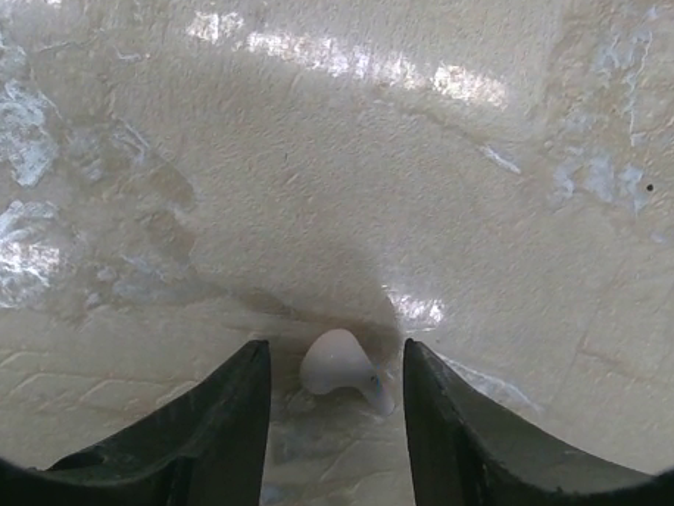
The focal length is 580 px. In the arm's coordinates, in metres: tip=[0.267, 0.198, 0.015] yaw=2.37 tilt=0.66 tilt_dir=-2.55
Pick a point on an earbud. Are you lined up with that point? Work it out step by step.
Earbud: at (334, 364)
Where the gripper would land if lowered vertically: (334, 350)
Gap right in the image: about 0.000 m
Gap up in the image: about -0.004 m
Image right, in the arm's axes = (cos(yaw), sin(yaw)) = (cos(2.37), sin(2.37)) = (-0.717, 0.697)
Image up, in the arm's axes = (-sin(yaw), cos(yaw)) = (-0.697, -0.717)
Move = gap right * image right + gap up * image up = 0.000 * (-0.717, 0.697) + (-0.004) * (-0.697, -0.717) = (0.003, 0.003) m
New position = tip + move = (0.267, 0.198) + (0.003, 0.003) = (0.270, 0.201) m
Distance to move = sqrt(0.003^2 + 0.003^2) = 0.004 m
Lined up (within 0.02 m)? 0.004 < 0.02, so yes
